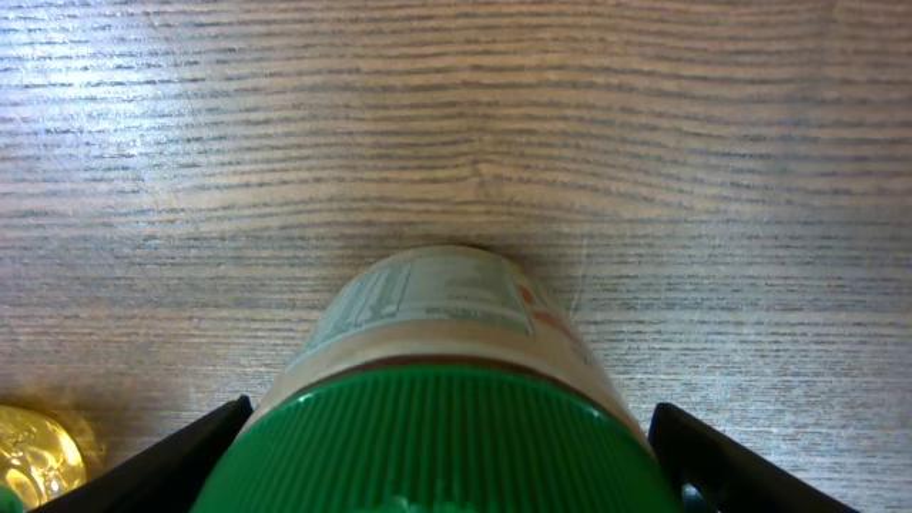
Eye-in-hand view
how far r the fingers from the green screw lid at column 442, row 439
Approximately 4.1 centimetres
